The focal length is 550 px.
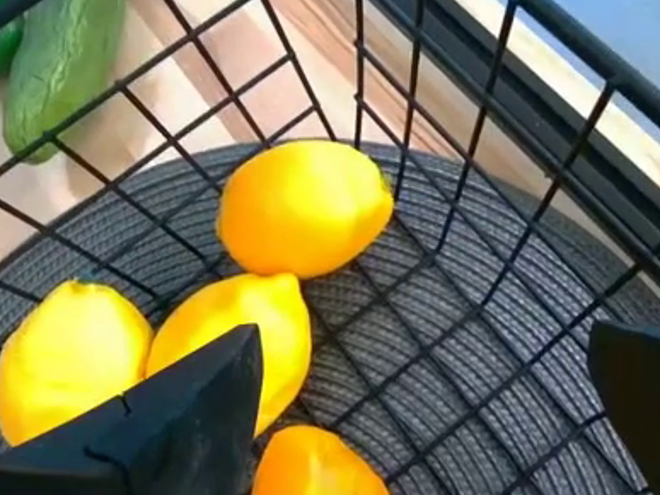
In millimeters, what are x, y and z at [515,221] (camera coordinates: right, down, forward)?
(80, -11, 230)

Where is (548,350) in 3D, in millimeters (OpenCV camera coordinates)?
(85, 40, 208)

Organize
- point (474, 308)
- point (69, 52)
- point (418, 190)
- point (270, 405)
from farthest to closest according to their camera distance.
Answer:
point (69, 52), point (418, 190), point (474, 308), point (270, 405)

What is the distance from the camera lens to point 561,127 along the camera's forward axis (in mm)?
224

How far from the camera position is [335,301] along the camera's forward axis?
0.233m

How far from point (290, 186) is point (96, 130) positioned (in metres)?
0.147

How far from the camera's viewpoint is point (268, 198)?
204mm

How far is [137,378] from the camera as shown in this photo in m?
0.198

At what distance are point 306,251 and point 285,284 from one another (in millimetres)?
14

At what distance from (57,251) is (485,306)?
0.662ft

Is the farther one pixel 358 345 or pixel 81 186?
pixel 81 186

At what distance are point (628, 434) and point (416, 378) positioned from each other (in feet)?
0.423

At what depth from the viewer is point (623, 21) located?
0.253 metres

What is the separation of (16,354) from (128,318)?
0.036 meters

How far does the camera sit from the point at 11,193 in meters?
0.295

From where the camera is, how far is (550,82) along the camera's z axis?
236mm

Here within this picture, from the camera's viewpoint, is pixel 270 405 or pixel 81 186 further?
pixel 81 186

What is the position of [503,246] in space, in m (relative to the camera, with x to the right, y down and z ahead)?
(0.073, 0.000, 0.227)

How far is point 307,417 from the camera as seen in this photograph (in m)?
0.220

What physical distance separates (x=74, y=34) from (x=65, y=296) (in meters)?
0.145

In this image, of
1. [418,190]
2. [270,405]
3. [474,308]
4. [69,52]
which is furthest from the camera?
[69,52]

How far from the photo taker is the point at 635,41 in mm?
247

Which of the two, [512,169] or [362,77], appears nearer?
[362,77]
